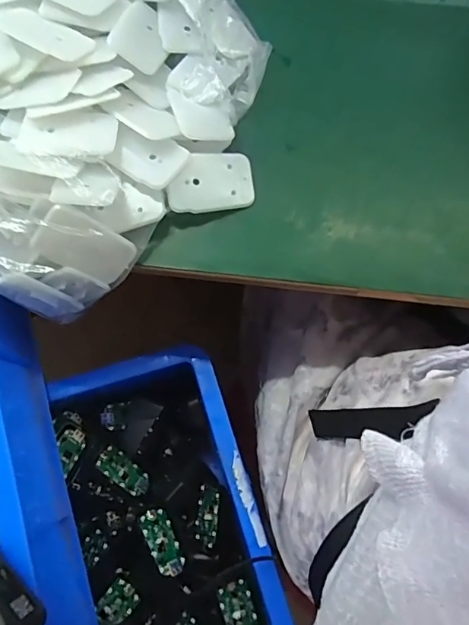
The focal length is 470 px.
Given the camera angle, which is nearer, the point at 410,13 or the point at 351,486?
the point at 351,486

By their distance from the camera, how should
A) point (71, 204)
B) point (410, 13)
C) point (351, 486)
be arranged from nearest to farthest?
point (71, 204)
point (351, 486)
point (410, 13)

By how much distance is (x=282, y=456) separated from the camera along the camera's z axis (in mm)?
448

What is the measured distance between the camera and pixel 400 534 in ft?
0.73

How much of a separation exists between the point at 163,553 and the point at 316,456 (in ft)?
0.60

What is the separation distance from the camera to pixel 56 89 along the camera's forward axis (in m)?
0.34

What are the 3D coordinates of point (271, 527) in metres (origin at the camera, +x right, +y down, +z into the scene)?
(0.031, 0.202, 0.445)

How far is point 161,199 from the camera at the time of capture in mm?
350

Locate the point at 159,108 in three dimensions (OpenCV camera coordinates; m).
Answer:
(-0.062, -0.158, 0.364)

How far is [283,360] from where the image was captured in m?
0.49

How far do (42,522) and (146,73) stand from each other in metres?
0.38

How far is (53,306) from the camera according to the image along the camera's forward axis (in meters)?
0.36

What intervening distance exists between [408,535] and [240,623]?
0.31m

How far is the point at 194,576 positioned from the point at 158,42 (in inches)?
19.46

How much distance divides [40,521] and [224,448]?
17.6cm

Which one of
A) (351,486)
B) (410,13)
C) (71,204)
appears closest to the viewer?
(71,204)

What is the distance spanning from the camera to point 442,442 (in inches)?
9.78

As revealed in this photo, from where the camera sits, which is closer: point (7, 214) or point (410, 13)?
point (7, 214)

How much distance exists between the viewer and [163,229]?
1.190 ft

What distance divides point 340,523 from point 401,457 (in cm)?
15.5

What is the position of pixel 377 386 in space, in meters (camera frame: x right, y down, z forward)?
(0.115, 0.063, 0.406)

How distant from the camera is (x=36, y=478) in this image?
1.330 ft
